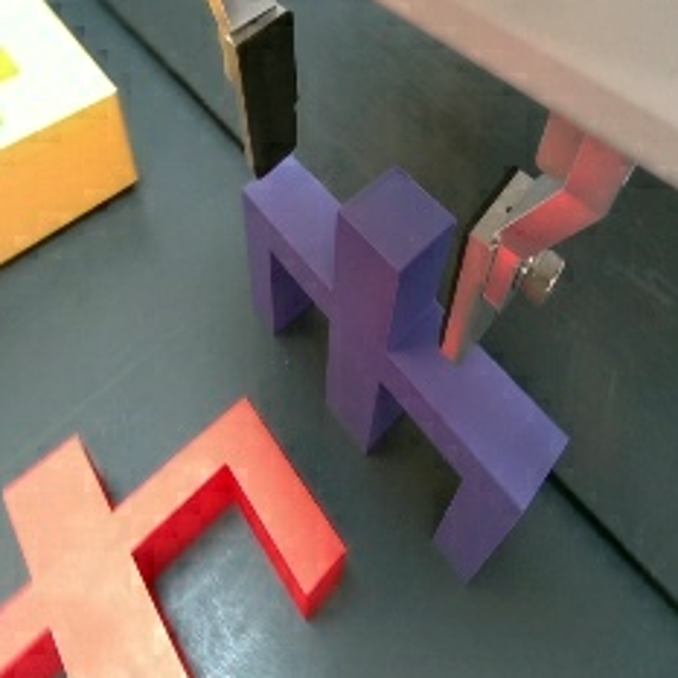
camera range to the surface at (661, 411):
200 mm.
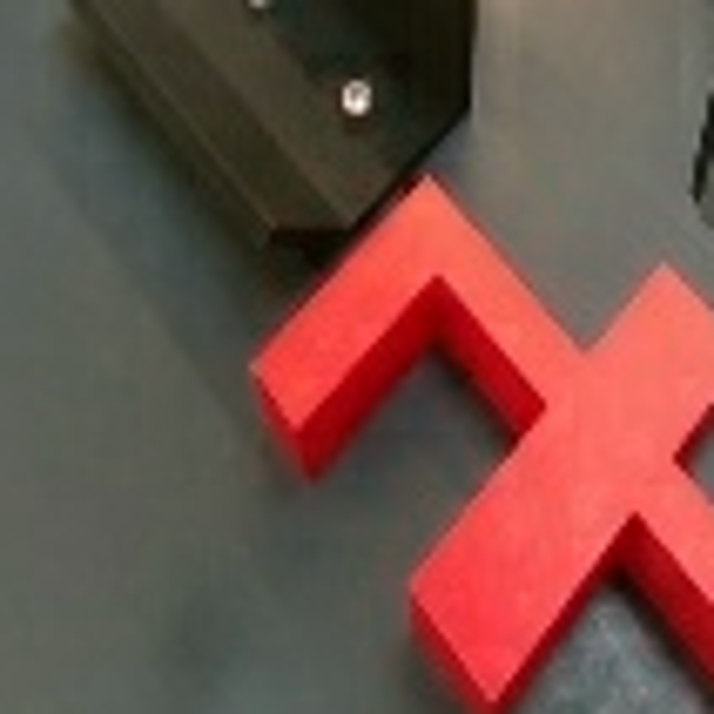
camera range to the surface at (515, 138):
347 mm.
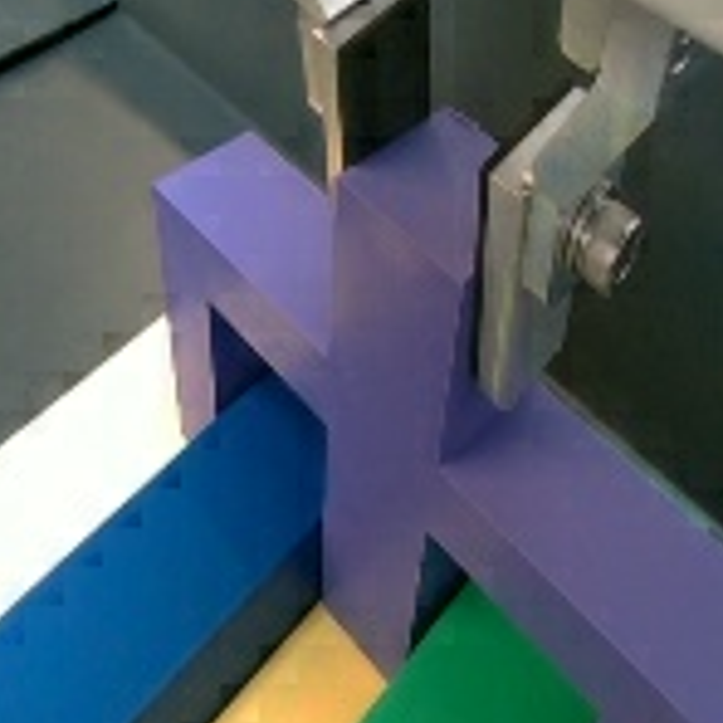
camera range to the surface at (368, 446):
155 mm.
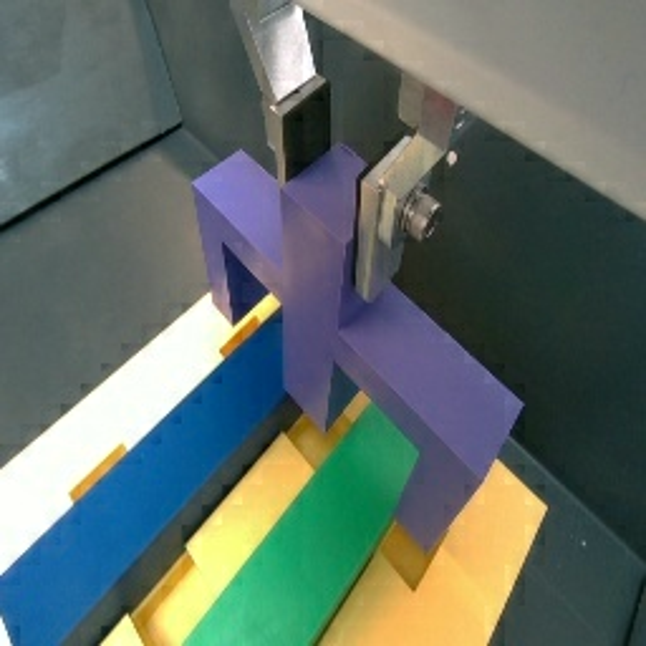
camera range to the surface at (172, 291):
353 mm.
